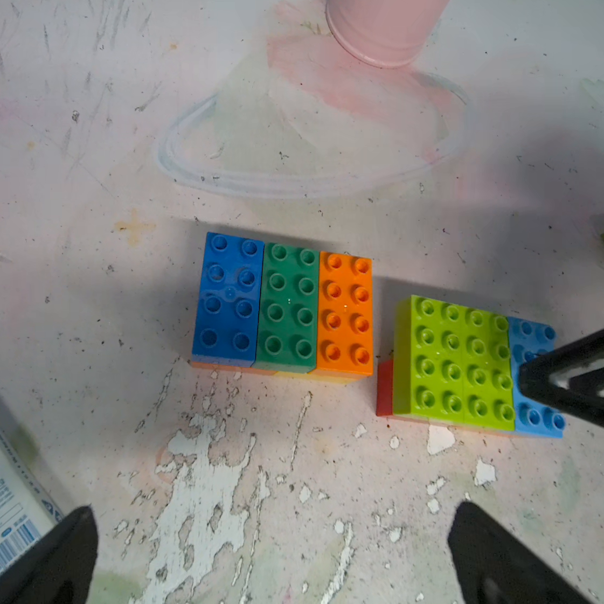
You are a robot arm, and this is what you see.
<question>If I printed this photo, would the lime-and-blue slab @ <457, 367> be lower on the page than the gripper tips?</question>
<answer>no</answer>
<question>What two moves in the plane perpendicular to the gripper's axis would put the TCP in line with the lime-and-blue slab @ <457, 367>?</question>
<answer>10.1 centimetres right; 3.3 centimetres down</answer>
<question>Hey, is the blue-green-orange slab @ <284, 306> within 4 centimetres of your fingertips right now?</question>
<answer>no</answer>
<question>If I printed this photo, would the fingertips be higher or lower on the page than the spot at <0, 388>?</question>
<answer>lower</answer>
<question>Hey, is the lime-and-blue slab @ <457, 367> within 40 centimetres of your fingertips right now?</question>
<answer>yes</answer>
